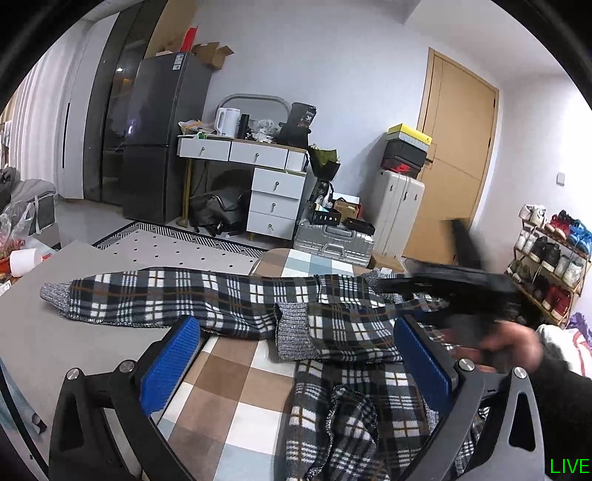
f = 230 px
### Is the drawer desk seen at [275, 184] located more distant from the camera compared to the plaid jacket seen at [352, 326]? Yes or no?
yes

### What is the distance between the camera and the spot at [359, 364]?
about 0.31 meters

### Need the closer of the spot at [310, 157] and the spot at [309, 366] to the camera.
the spot at [309, 366]

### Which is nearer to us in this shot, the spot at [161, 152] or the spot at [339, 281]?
the spot at [339, 281]

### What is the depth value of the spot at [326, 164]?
about 1.43 meters

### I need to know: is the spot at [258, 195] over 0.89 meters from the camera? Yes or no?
yes

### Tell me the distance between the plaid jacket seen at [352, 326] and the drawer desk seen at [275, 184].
about 1.16 meters

